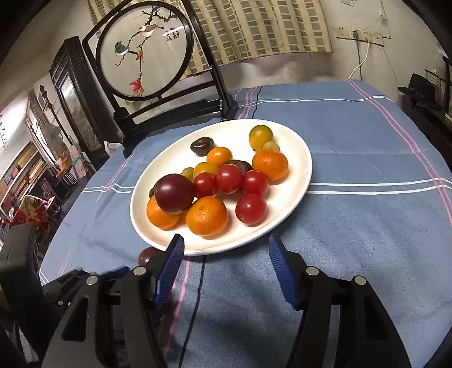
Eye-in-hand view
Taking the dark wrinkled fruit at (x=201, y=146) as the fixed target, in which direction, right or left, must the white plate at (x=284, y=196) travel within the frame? left
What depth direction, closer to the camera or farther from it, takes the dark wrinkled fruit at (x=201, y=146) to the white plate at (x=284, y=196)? closer
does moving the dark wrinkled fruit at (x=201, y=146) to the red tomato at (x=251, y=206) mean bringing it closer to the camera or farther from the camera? closer
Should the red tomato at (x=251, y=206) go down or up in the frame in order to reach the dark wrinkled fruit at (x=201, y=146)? up
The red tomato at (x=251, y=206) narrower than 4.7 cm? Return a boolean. True
